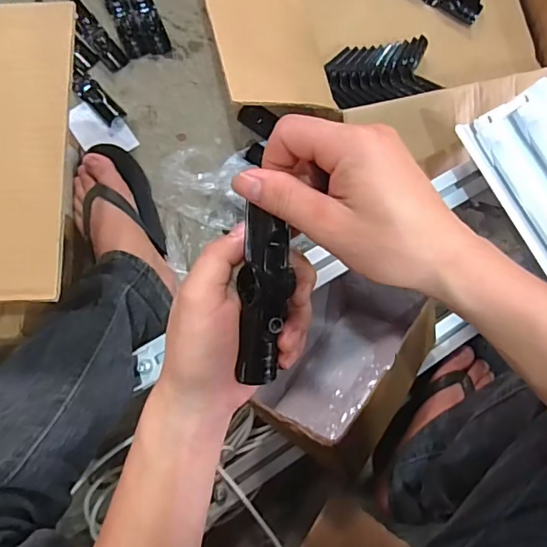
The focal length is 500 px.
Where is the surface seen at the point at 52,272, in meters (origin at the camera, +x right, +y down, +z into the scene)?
(-0.171, -0.002, 0.415)

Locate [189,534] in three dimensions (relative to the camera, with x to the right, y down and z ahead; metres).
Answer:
(-0.049, 0.158, 0.319)

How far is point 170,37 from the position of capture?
74.9 cm

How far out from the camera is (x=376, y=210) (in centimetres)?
24.5

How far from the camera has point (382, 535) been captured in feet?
1.793

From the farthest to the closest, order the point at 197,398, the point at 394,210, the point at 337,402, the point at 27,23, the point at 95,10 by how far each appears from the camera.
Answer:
the point at 95,10 → the point at 337,402 → the point at 27,23 → the point at 197,398 → the point at 394,210

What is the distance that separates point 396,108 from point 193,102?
30.9cm

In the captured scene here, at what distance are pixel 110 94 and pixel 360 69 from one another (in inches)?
14.33

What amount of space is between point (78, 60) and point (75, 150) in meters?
0.141

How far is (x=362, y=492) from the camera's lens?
0.656 metres

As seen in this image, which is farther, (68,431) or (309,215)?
(68,431)

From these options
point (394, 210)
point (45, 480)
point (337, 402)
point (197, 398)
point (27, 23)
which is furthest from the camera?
point (337, 402)

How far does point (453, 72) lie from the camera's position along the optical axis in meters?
0.649

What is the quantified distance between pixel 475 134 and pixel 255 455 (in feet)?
1.508

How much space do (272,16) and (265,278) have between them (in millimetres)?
415

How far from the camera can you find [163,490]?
308 millimetres

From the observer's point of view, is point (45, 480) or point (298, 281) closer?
point (298, 281)

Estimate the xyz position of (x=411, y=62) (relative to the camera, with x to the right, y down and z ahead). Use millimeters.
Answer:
(178, -272, 618)

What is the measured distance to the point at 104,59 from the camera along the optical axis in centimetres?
74.0

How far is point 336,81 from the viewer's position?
2.005ft

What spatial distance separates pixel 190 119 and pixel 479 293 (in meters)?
0.592

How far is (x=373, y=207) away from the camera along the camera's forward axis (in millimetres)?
245
